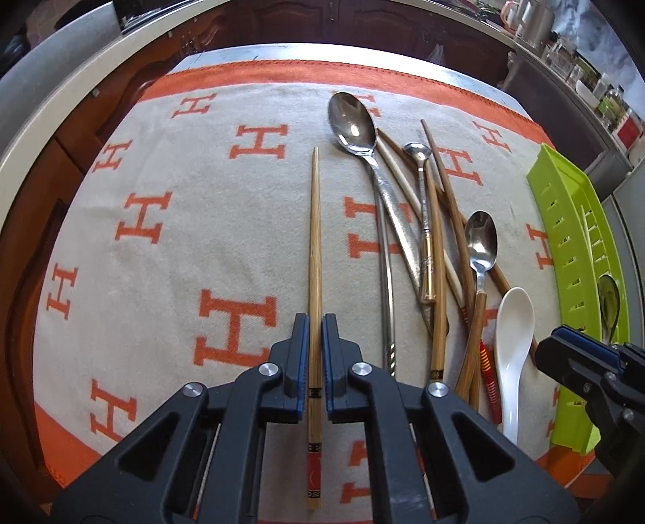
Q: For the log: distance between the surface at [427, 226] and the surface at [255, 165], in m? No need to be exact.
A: 0.13 meters.
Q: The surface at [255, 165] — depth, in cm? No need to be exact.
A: 18 centimeters.
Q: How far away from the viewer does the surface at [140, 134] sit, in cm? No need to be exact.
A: 20 centimeters.
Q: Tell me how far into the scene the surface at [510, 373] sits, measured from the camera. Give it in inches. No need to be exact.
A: 4 inches.
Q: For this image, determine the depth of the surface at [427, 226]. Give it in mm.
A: 151 millimeters.
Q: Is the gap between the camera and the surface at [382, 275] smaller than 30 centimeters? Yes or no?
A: Yes.
